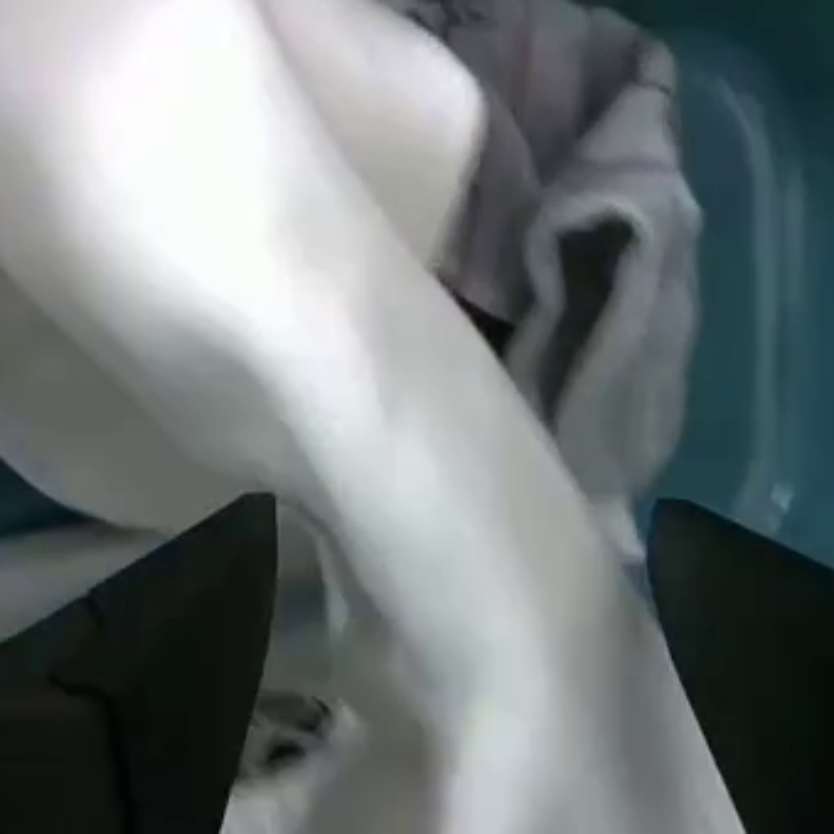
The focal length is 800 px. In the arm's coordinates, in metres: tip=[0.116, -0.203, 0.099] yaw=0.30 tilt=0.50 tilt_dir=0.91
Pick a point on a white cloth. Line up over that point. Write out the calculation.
White cloth: at (335, 367)
Going straight down, the gripper lands at: (460, 537)
Gap right in the image: about -0.018 m
Gap up in the image: about 0.023 m
Image right, in the arm's axes = (cos(yaw), sin(yaw)) = (cos(0.30), sin(0.30)) = (0.955, 0.296)
Image up, in the arm's axes = (-sin(yaw), cos(yaw)) = (-0.296, 0.955)
Move = gap right * image right + gap up * image up = -0.018 * (0.955, 0.296) + 0.023 * (-0.296, 0.955) = (-0.024, 0.017) m
Goal = tip + move = (0.116, -0.203) + (-0.024, 0.017) = (0.092, -0.186) m
Length of the move = sqrt((-0.024)^2 + 0.017^2) = 0.029 m
Lined up to begin with (within 0.02 m)? 0.029 >= 0.02, so no
